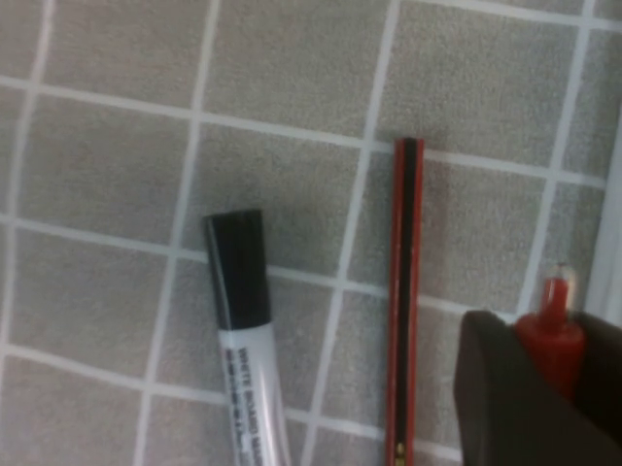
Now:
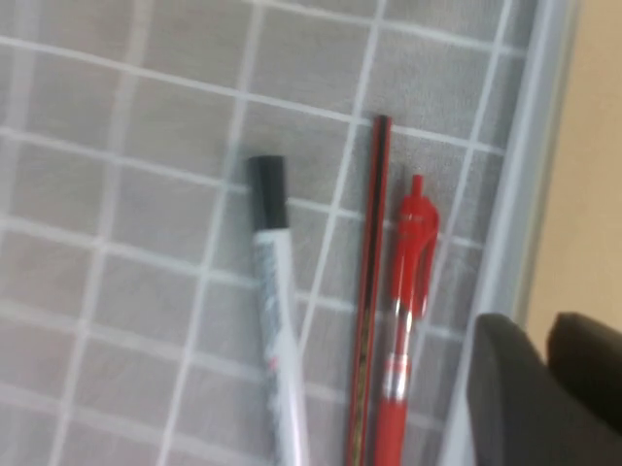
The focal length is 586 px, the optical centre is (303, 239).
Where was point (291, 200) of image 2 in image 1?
[274, 271]
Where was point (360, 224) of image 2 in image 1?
[380, 303]
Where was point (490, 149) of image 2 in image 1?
[582, 179]
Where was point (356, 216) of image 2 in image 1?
[374, 290]
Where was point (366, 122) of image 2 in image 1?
[385, 147]
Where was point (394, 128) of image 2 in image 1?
[428, 154]
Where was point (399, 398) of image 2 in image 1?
out of view
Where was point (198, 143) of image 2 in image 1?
[132, 190]
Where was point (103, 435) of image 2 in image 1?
out of view
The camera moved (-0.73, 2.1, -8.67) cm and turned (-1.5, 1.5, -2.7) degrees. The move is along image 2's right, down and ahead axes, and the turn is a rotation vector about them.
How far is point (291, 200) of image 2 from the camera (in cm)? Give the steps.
Match in image 1: (274, 271)
Lens distortion: small
Without the rotation = (274, 271) rotated by (1.5, -1.5, 2.7) degrees = (258, 254)
Disparity in y = 254 - 200 = 54 px
Pixels from centre = 254 - 239 = 15 px
Depth = (focal length * move down - pixels from centre * move ahead) / disparity = (586 * 2.1 - 15 * (-8.67)) / 54 = (1230.6 - (-130.05)) / 54 = 1360.65 / 54 = 25.2 cm
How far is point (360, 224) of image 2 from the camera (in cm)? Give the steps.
Match in image 1: (380, 303)
Lens distortion: small
Without the rotation = (380, 303) rotated by (1.5, -1.5, 2.7) degrees = (362, 291)
Disparity in y = 291 - 224 = 67 px
Pixels from centre = 291 - 239 = 52 px
Depth = (focal length * move down - pixels from centre * move ahead) / disparity = (586 * 2.1 - 52 * (-8.67)) / 67 = (1230.6 - (-450.84)) / 67 = 1681.44 / 67 = 25.1 cm
